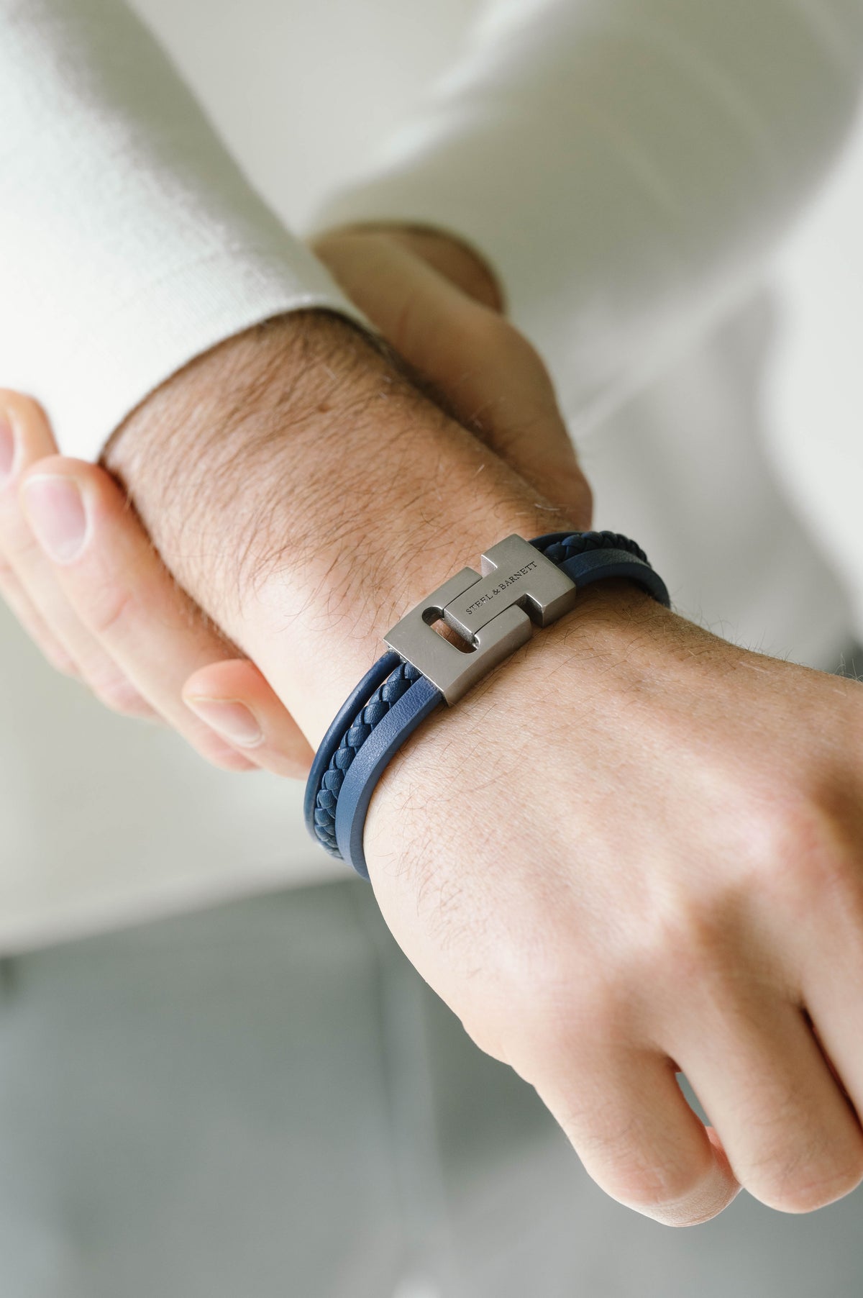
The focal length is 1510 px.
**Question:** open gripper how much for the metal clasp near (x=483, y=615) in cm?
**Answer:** 1.5 cm.

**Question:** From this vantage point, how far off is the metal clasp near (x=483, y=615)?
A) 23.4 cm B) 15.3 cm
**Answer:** A)

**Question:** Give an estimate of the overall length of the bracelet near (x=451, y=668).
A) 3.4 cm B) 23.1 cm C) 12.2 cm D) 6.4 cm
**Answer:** D)

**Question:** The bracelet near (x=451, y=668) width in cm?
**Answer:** 1.5 cm.

